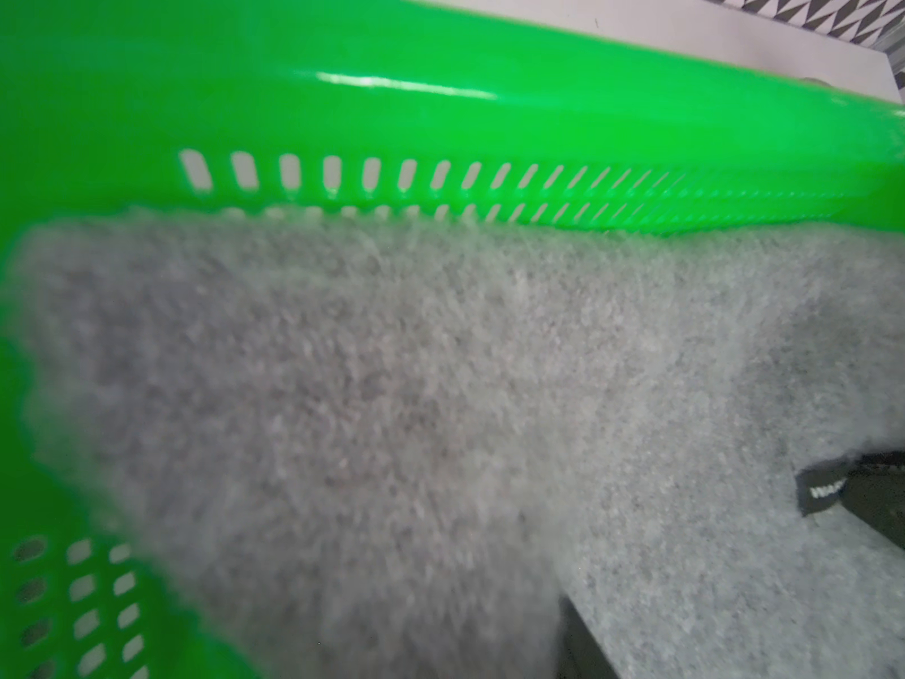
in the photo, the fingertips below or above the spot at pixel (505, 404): Below.
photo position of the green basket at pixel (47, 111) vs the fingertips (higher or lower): Higher.
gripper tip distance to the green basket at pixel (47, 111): 108 millimetres.
